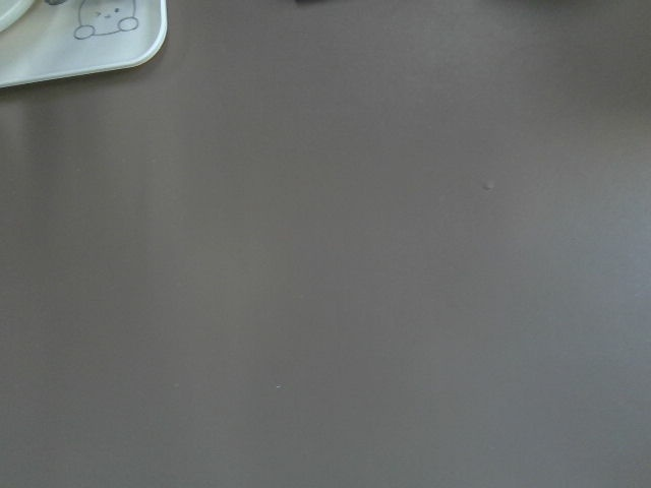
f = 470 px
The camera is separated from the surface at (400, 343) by 35 centimeters.
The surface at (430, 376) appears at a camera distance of 35 centimeters.
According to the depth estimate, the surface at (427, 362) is 35 centimeters from the camera.
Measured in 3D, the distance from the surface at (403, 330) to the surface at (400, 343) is 1 centimeter.
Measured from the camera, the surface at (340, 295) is 36 centimeters away.
